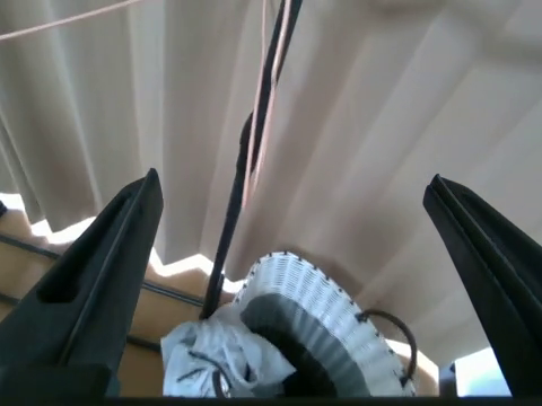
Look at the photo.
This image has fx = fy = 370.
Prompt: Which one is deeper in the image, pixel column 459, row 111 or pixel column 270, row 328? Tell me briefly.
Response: Farther: pixel column 270, row 328

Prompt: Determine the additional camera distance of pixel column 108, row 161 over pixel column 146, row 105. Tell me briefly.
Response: I'd say 134 millimetres.

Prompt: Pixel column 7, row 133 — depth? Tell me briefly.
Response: 818 millimetres or so.

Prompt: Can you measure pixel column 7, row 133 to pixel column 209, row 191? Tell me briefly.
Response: I'd say 465 millimetres.

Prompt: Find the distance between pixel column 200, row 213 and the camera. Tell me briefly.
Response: The camera is 985 millimetres from pixel column 200, row 213.

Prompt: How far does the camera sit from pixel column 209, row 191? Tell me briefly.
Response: Close to 896 millimetres.

